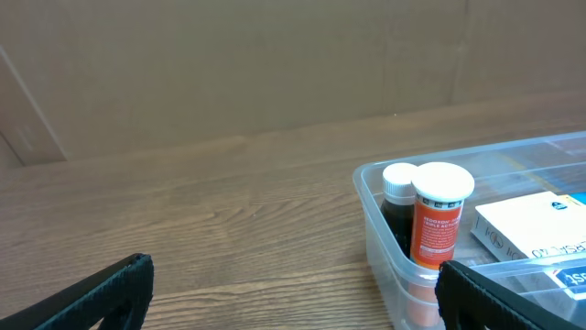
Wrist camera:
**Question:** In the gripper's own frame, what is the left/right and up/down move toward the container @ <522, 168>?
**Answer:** Right: 22.0 cm / down: 5.4 cm.

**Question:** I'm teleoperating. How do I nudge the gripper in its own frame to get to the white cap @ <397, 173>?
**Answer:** Right: 7.9 cm / down: 3.2 cm / forward: 12.8 cm.

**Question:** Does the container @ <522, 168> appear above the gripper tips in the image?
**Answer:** Yes.

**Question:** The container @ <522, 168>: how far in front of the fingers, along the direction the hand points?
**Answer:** Around 18.3 cm.

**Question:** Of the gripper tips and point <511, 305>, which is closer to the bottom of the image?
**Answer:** Point <511, 305>.

